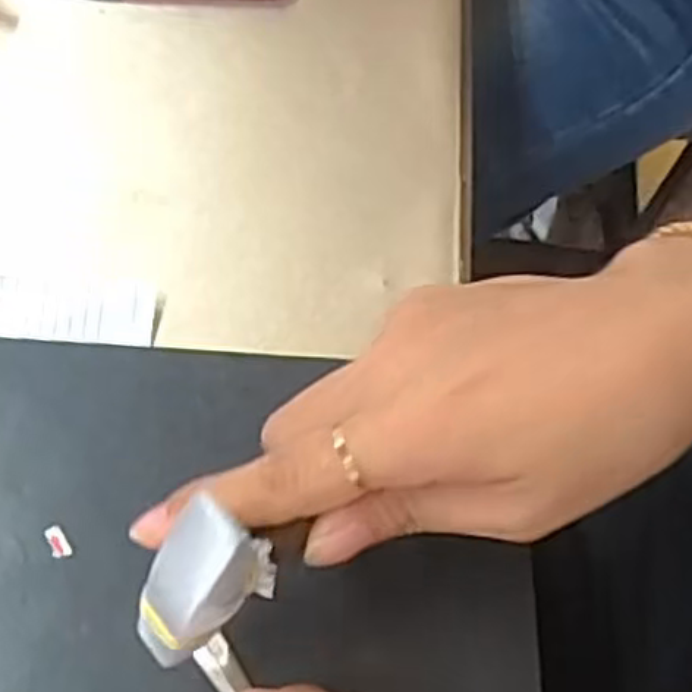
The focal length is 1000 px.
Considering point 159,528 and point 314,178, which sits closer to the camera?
point 159,528

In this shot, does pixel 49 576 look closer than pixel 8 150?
Yes

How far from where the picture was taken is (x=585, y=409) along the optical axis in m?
0.26

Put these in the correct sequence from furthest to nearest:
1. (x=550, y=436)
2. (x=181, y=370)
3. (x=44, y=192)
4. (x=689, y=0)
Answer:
(x=689, y=0) > (x=44, y=192) > (x=181, y=370) > (x=550, y=436)

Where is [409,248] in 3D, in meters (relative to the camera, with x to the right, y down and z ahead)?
(0.026, -0.041, 0.427)

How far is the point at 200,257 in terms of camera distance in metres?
0.41

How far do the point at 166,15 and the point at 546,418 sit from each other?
304 millimetres

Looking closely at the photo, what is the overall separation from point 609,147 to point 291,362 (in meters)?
0.40

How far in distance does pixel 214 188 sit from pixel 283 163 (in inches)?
1.35

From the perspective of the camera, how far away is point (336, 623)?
329 mm

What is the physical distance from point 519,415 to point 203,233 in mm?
202

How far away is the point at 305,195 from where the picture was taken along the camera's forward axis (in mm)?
438

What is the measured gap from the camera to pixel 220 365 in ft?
1.21

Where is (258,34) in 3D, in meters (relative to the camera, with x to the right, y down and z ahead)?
(-0.041, -0.145, 0.472)

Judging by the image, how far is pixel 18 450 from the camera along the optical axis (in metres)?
0.35

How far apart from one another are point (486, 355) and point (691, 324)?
0.176 feet

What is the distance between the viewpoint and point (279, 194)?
43.5cm

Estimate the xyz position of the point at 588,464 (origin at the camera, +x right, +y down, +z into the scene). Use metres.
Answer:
(0.061, 0.030, 0.258)

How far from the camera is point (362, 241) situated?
16.79 inches

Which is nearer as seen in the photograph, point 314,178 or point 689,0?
point 314,178

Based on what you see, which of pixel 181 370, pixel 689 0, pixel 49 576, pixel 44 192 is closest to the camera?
pixel 49 576

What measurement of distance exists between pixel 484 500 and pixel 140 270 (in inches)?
7.85

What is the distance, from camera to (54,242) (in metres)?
0.41
